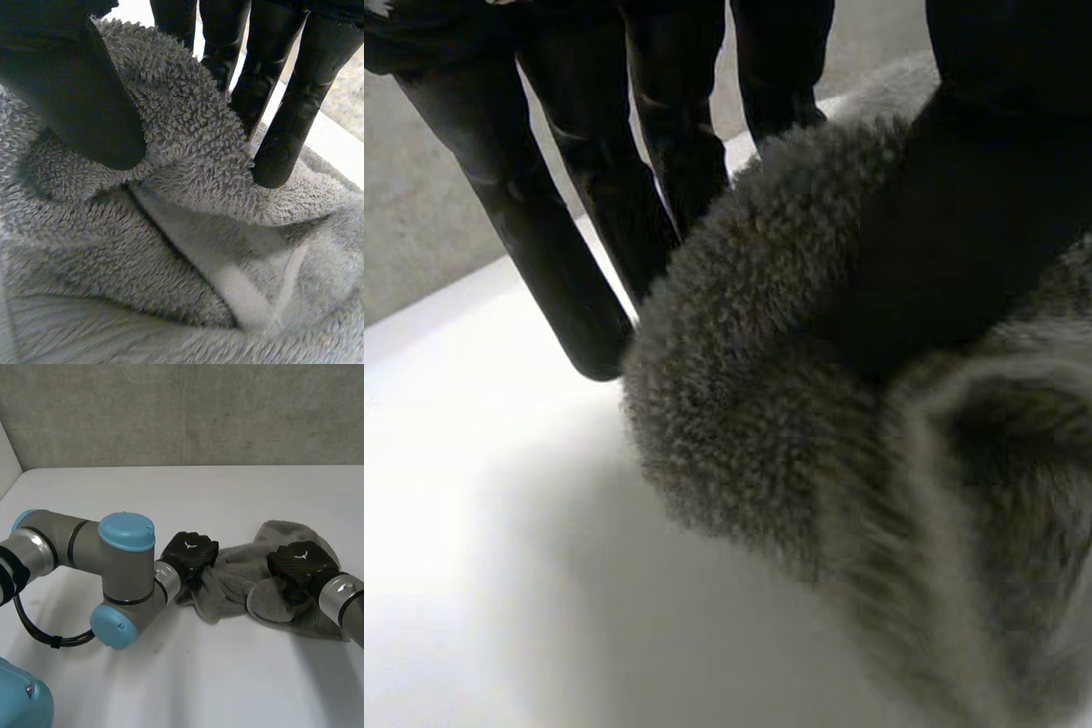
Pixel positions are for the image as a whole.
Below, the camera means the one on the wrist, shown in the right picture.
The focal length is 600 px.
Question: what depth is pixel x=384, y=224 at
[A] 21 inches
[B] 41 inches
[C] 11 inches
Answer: A

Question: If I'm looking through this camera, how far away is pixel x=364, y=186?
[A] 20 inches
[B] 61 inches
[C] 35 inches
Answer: A

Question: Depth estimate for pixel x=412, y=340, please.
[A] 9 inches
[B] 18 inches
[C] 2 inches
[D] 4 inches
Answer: B

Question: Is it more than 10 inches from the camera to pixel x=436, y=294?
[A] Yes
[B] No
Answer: A

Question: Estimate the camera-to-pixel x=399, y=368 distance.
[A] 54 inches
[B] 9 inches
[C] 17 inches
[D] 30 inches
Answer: C

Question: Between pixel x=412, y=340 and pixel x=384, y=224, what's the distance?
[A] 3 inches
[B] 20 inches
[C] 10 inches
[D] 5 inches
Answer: D

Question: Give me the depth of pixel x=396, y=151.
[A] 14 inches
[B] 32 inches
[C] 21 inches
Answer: C

